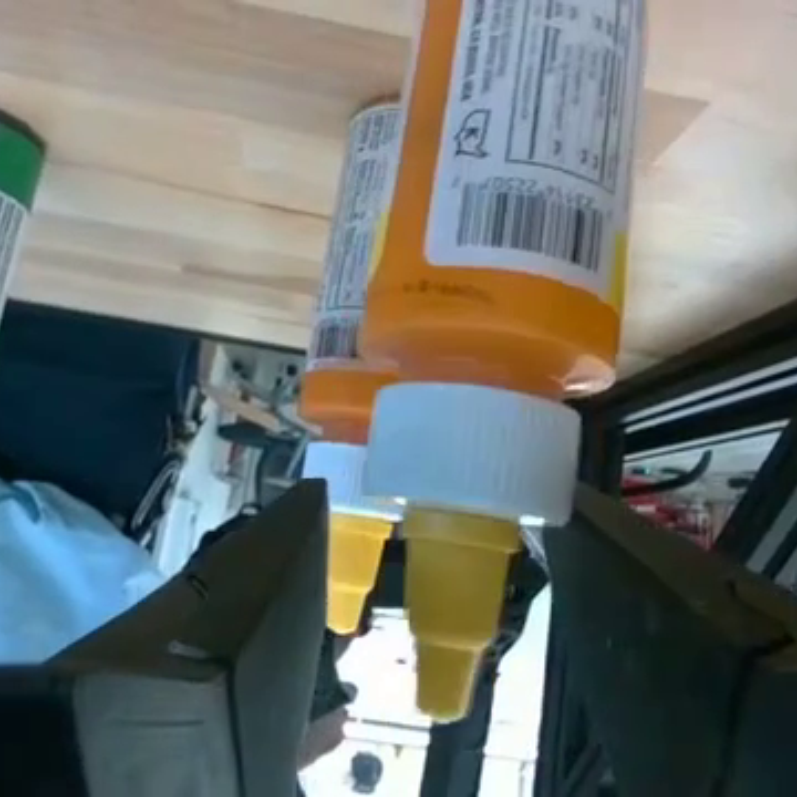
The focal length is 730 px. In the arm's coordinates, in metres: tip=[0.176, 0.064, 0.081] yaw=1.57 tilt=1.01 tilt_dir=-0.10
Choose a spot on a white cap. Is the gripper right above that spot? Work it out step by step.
White cap: at (468, 452)
Spot straight below the gripper: above the picture
Offset right in the picture ≈ -0.002 m
Offset up in the picture ≈ 0.024 m, ignoring height (the point only appears below the landing spot because of the viewpoint)
Picture right, in the arm's axes = (cos(yaw), sin(yaw)) = (cos(1.57), sin(1.57)) = (0.001, 1.000)
Picture up, in the arm's axes = (-sin(yaw), cos(yaw)) = (-1.000, 0.001)
Move = offset right * picture right + offset up * picture up = -0.002 * (0.001, 1.000) + 0.024 * (-1.000, 0.001) = (-0.024, -0.002) m
Goal = tip + move = (0.176, 0.064) + (-0.024, -0.002) = (0.152, 0.062) m
Distance to move = sqrt((-0.024)^2 + (-0.002)^2) = 0.024 m
Lined up (within 0.02 m)? 0.024 >= 0.02, so no
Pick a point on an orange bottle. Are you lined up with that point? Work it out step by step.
Orange bottle: at (501, 244)
Spot straight below the gripper: above the picture
Offset right in the picture ≈ -0.001 m
Offset up in the picture ≈ 0.027 m, ignoring height (the point only appears below the landing spot because of the viewpoint)
Picture right, in the arm's axes = (cos(yaw), sin(yaw)) = (cos(1.57), sin(1.57)) = (0.001, 1.000)
Picture up, in the arm's axes = (-sin(yaw), cos(yaw)) = (-1.000, 0.001)
Move = offset right * picture right + offset up * picture up = -0.001 * (0.001, 1.000) + 0.027 * (-1.000, 0.001) = (-0.027, -0.001) m
Goal = tip + move = (0.176, 0.064) + (-0.027, -0.001) = (0.149, 0.063) m
Distance to move = sqrt((-0.027)^2 + (-0.001)^2) = 0.027 m
Lined up (within 0.02 m)? 0.027 >= 0.02, so no
